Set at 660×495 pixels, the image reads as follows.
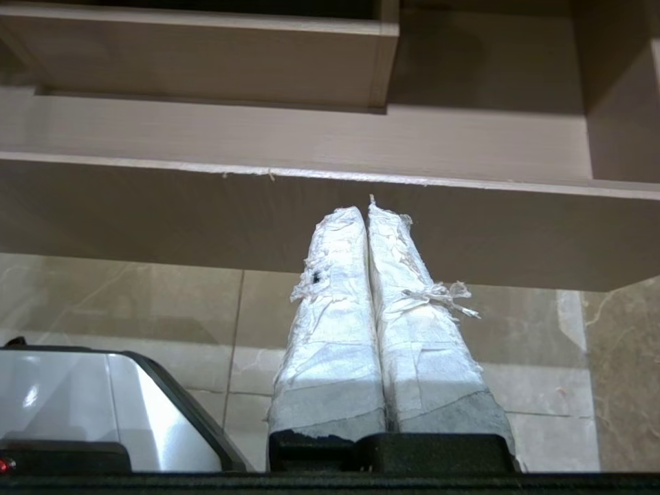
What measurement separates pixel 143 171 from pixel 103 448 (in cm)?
30.4

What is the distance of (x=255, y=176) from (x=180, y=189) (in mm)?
66

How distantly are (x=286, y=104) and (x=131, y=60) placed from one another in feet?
0.592

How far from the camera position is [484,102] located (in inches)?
21.62

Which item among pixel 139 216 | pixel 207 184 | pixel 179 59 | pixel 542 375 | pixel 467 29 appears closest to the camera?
pixel 207 184

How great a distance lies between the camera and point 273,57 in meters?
0.473

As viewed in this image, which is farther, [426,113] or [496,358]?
[496,358]

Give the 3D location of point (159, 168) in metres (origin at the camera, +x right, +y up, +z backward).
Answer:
(-0.117, 0.054, -0.298)

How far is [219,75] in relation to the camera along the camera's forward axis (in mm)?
505

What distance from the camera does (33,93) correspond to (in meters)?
0.544

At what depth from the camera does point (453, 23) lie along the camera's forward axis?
0.584m

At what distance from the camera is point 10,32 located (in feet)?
1.497

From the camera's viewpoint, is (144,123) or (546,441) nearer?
(144,123)

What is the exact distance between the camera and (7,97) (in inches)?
21.30

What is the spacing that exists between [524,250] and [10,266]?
80.8 cm

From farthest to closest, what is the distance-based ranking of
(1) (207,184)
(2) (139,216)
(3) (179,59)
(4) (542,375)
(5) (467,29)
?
(4) (542,375) → (5) (467,29) → (3) (179,59) → (2) (139,216) → (1) (207,184)

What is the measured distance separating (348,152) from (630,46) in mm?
318

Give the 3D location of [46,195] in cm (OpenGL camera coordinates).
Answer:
(-23.4, 4.3, -35.5)

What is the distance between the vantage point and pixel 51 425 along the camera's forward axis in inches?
17.32

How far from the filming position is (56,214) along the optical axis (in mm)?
396

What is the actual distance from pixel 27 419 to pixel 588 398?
75.9 cm

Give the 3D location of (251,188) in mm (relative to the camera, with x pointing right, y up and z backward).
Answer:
(-57, 42, -314)

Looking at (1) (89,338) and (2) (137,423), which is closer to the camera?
(2) (137,423)
